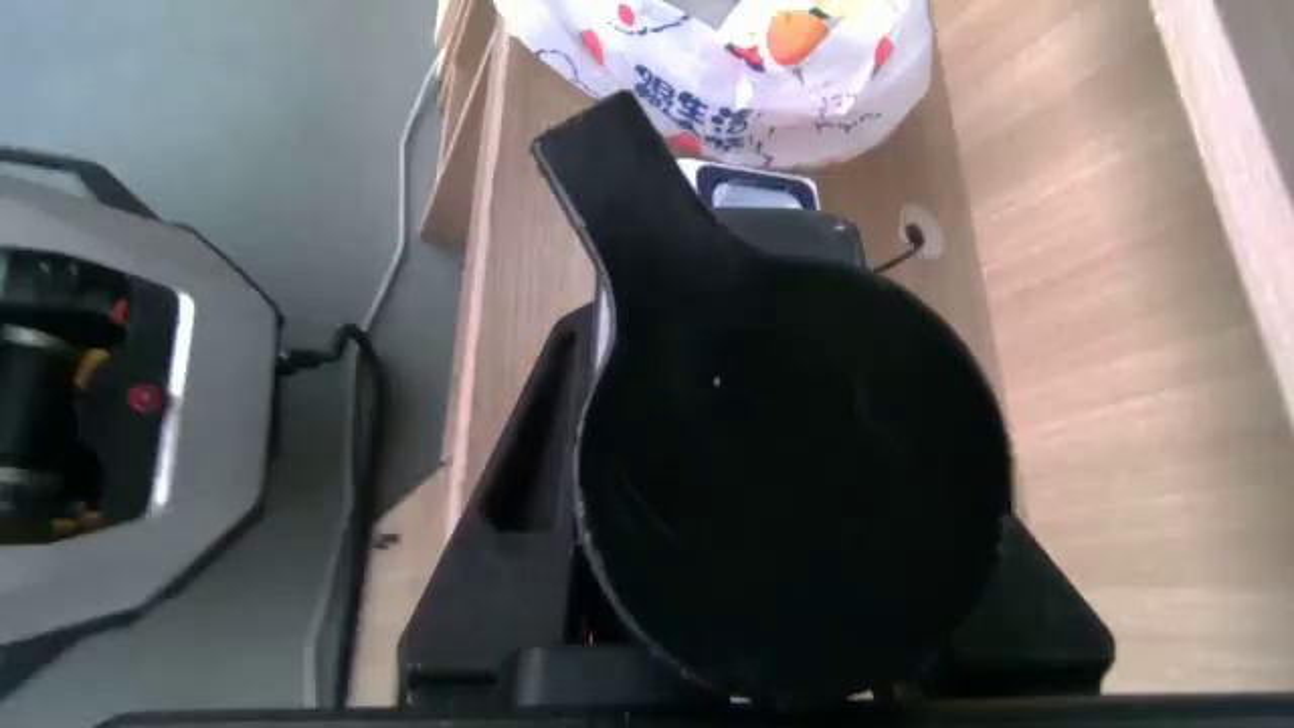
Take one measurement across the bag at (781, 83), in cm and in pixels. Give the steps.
True size ≈ 27.6 cm
Endpoints: (573, 83), (927, 83)
Size in pixels = 927 - 573 = 354 px
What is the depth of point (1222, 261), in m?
0.46
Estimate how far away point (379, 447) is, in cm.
101.7
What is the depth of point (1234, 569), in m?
0.42
